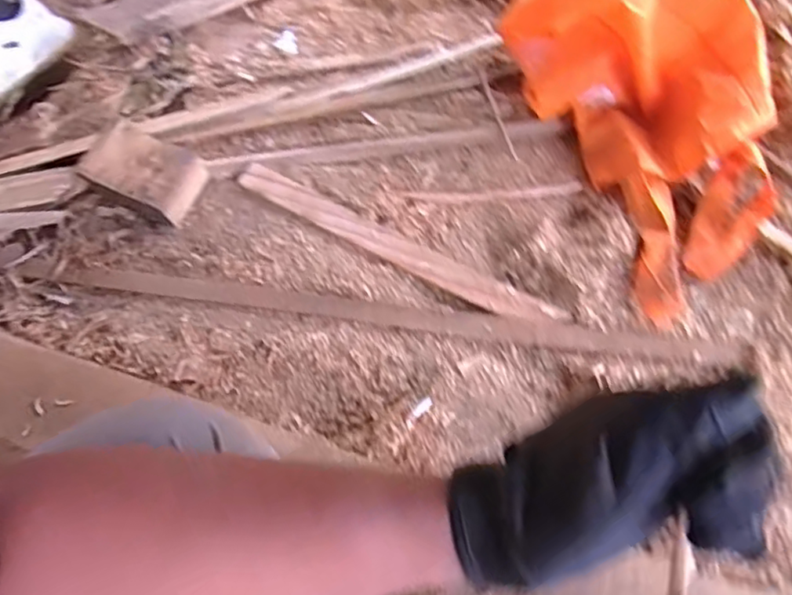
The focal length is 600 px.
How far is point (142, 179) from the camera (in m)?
0.694
